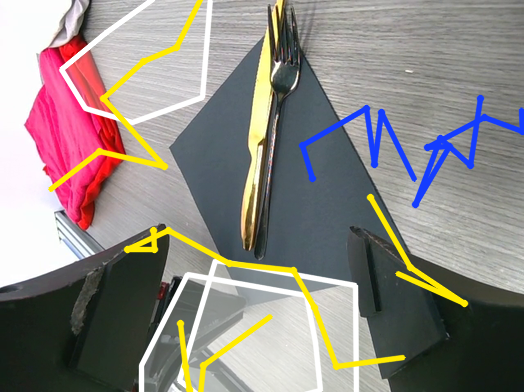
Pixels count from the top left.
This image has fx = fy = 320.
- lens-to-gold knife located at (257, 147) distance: 27.0 centimeters.
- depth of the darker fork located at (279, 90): 24.1 centimeters.
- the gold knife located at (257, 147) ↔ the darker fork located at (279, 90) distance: 5.2 centimeters.
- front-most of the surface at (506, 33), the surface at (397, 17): The surface at (506, 33).
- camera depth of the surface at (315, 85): 22.4 centimeters.
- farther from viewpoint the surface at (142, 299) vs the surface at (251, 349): The surface at (251, 349).
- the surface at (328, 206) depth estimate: 24.3 centimeters.
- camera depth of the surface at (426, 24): 17.0 centimeters.
